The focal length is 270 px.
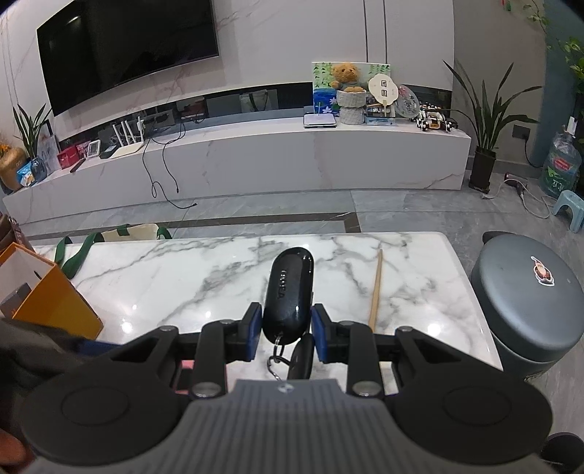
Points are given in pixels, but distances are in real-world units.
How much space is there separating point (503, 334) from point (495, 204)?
1.22m

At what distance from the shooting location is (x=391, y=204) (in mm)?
1167

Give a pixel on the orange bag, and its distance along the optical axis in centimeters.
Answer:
[55,306], 22.1 centimeters

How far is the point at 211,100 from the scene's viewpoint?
129.2 cm

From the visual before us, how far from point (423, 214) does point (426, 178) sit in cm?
23.9

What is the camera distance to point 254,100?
1.30 metres

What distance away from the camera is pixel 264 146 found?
3.845 feet

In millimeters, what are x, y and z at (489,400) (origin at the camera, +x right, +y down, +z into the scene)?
(47, 36, 43)

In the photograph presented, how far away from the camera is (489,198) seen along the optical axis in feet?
3.80

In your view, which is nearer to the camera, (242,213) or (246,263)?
(246,263)

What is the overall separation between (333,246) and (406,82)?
124.8 centimetres

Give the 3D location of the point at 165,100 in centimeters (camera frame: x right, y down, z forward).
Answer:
(-66.9, -80.3, 124.9)

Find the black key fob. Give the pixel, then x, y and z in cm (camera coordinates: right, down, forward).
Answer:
[288, 294], at (0.1, 2.5, 13.8)

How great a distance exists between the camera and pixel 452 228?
3.295 feet

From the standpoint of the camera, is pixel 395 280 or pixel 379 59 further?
pixel 379 59

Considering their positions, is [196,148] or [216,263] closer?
[216,263]

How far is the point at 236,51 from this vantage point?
3.565 feet

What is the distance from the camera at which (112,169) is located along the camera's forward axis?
124.2 centimetres

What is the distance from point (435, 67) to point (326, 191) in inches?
36.05
